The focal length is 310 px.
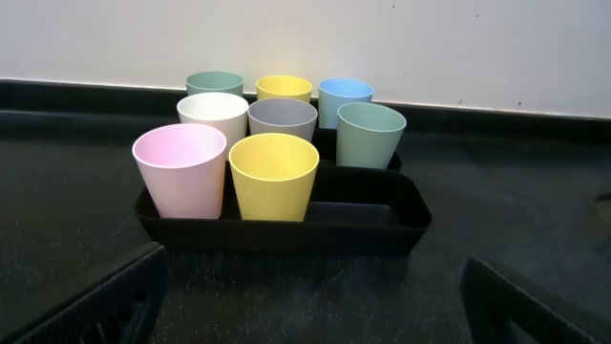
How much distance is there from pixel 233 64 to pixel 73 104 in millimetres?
282

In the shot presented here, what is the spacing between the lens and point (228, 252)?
295 millimetres

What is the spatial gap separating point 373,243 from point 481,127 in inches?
14.98

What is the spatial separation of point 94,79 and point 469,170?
623 millimetres

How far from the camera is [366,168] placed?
33.7 centimetres

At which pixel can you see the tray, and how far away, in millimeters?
[383, 229], 277 millimeters

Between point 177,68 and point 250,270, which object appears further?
point 177,68

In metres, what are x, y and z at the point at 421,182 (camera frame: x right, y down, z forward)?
(0.175, 0.013, 0.440)

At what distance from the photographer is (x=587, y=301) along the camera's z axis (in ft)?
0.917

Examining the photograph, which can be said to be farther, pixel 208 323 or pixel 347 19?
pixel 347 19

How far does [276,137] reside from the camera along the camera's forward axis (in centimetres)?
30.0

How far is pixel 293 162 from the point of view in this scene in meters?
0.308

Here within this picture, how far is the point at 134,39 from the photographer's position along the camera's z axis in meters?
0.475

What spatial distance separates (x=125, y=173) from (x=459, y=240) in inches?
15.96

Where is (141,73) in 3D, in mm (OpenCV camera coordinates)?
(-256, -162, 501)

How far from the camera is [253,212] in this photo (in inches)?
10.83

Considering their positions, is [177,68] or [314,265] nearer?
[314,265]

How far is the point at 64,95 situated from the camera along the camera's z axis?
0.506 meters
